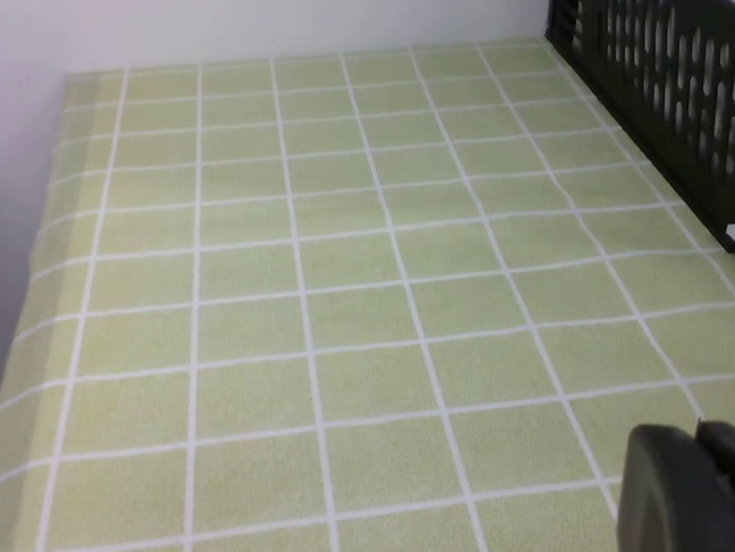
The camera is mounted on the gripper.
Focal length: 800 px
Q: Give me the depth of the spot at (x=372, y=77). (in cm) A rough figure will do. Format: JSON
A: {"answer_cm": 55}
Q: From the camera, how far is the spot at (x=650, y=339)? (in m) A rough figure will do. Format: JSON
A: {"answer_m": 0.35}
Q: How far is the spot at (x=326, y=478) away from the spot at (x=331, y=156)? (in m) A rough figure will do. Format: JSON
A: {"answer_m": 0.23}
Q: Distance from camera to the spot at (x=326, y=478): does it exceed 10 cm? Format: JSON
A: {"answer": true}
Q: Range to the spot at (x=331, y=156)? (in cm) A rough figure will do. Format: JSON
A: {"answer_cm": 47}
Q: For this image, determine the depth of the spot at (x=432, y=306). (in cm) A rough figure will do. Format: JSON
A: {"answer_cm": 37}
